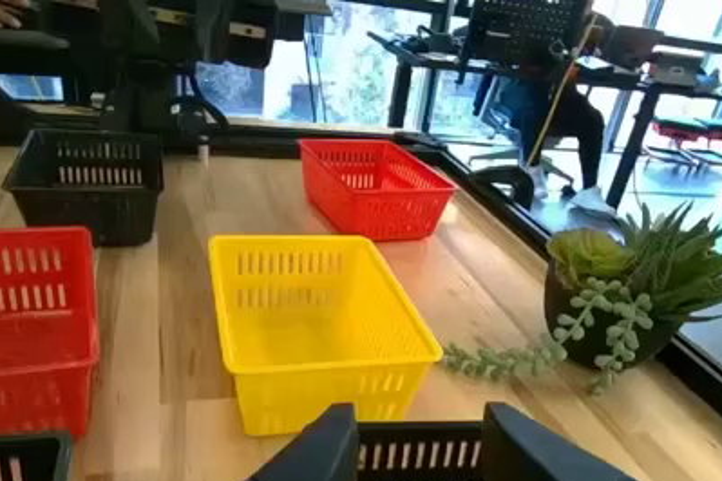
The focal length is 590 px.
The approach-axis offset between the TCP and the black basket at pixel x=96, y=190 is 366 mm.
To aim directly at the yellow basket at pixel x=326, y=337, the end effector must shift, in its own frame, down.
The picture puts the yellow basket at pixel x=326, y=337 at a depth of 420 mm.
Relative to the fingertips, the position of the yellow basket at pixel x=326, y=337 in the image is higher.
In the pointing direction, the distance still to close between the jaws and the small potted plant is 280 mm.
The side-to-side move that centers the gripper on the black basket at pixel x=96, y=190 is 223 mm left.
